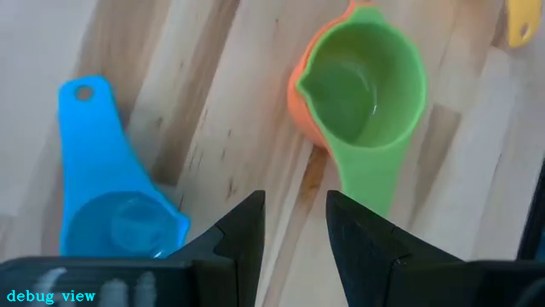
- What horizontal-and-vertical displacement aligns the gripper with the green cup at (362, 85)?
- 5.6cm to the right; 3.4cm up
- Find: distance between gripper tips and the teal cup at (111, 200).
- 12.0cm
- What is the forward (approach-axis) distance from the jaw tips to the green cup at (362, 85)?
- 11.9cm
